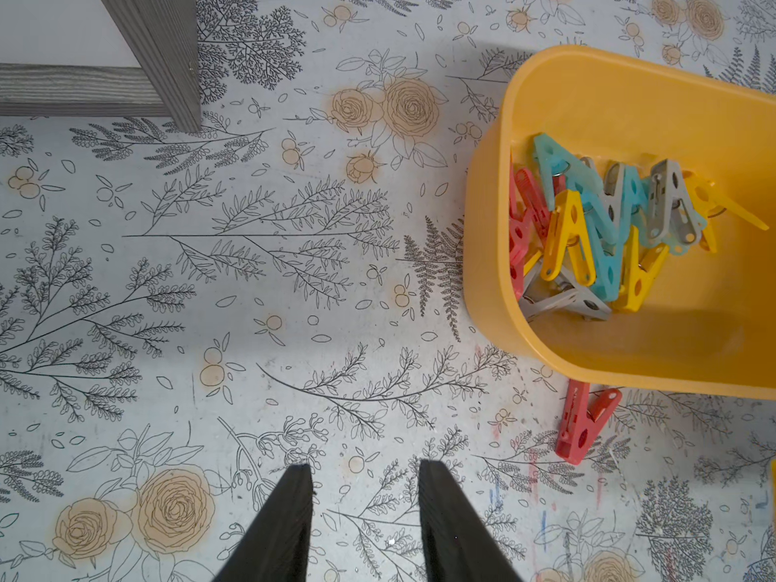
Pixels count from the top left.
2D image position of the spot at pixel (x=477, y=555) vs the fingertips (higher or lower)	Lower
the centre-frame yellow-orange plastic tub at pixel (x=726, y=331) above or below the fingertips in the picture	Above
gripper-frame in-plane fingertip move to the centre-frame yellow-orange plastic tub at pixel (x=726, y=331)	Right: 0.266 metres / down: 0.048 metres
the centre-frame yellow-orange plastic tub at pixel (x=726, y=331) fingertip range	0.303 metres
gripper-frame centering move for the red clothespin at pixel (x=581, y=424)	Right: 0.135 metres / down: 0.074 metres
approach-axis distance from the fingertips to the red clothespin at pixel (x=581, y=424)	0.082 metres
